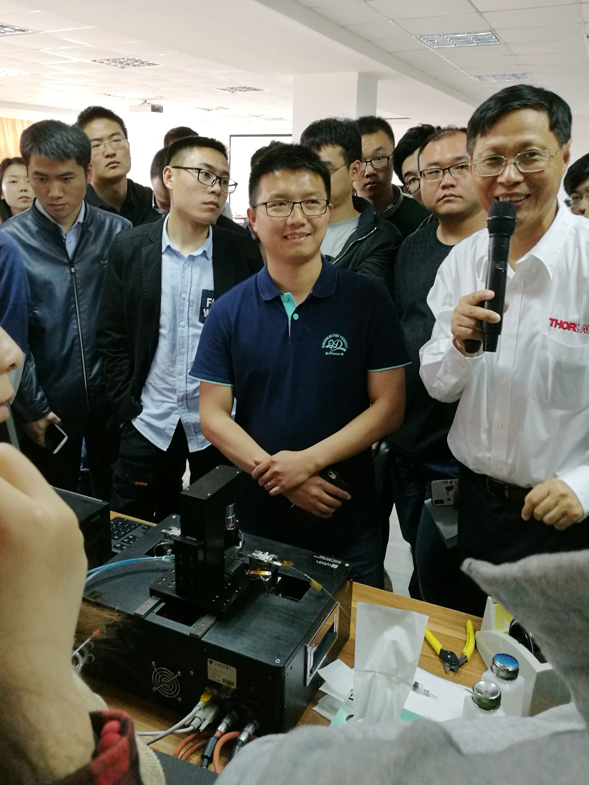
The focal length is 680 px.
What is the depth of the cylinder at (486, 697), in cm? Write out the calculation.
Edge pixels: (486, 681), (487, 710)
Physical size ≈ 4.3 cm
Apparent size = √((487 − 486)² + (710 − 681)²) = 29 px
Distance = focal length × physical size ÷ apparent size = 680 × 4.3 ÷ 29 = 100.8 cm
